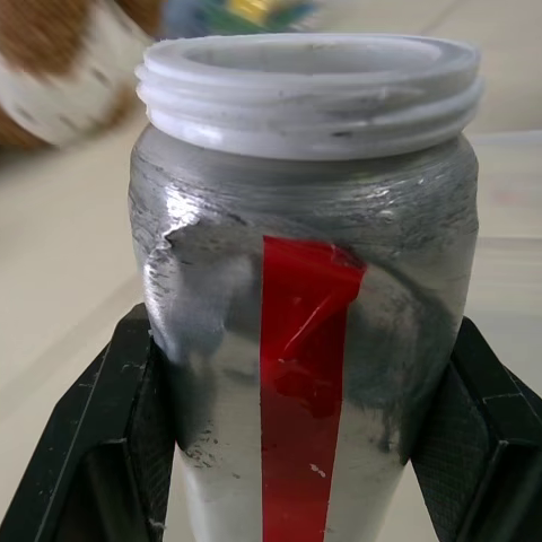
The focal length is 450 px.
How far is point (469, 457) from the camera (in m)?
0.06
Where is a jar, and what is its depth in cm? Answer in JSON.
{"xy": [302, 317], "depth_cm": 5.7}
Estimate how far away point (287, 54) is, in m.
0.08
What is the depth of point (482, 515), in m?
0.06
